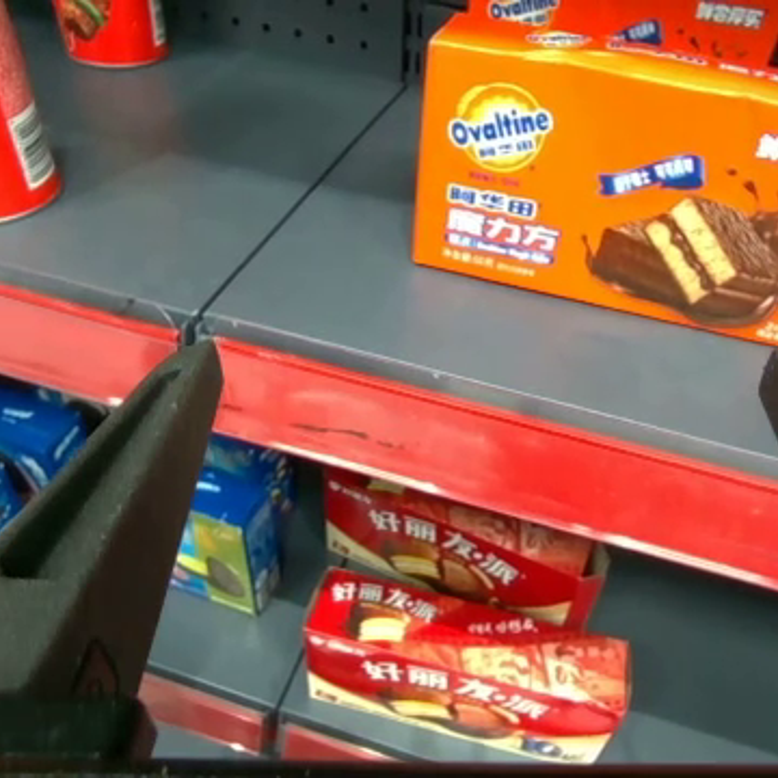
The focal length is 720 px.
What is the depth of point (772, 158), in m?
0.270
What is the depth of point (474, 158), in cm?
29.4
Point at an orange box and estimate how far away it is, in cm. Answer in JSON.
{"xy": [655, 176], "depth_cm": 28.4}
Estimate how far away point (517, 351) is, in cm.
30.3
